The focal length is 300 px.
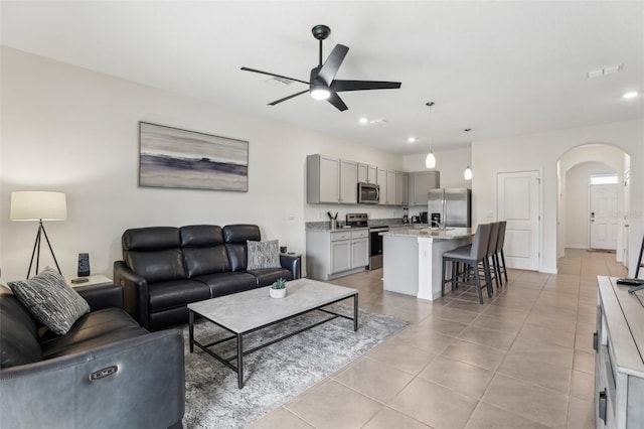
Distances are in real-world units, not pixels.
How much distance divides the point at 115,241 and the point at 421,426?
3489mm

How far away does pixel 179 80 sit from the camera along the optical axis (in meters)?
3.51

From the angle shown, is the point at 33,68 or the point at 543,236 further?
the point at 543,236

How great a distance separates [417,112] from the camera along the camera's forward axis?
465 cm

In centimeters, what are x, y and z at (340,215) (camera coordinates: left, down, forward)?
(-39, 1, 639)

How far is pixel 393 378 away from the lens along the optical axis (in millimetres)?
2229

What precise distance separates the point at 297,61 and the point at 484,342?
128 inches

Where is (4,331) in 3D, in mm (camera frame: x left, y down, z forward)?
(1415, 522, 1354)

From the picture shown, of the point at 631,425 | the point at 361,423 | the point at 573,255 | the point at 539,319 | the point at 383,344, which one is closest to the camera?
the point at 631,425

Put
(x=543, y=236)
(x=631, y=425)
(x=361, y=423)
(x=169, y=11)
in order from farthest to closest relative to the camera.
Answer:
(x=543, y=236) → (x=169, y=11) → (x=361, y=423) → (x=631, y=425)

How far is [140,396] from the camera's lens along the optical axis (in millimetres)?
1455

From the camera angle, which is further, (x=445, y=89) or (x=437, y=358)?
(x=445, y=89)

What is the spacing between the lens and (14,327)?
4.92 feet

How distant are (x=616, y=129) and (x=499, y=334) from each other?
15.6 ft

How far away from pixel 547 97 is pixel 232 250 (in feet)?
15.1

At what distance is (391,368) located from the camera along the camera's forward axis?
237 centimetres

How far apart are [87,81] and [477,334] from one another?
15.8 ft

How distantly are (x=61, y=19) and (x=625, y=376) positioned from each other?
394cm

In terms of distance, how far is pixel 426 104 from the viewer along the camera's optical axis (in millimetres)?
4273

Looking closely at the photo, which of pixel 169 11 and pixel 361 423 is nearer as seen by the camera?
pixel 361 423

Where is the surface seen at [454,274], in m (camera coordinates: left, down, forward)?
(-2.05, 0.93, 4.71)

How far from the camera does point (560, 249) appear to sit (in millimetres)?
7871

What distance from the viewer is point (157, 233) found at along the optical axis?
139 inches
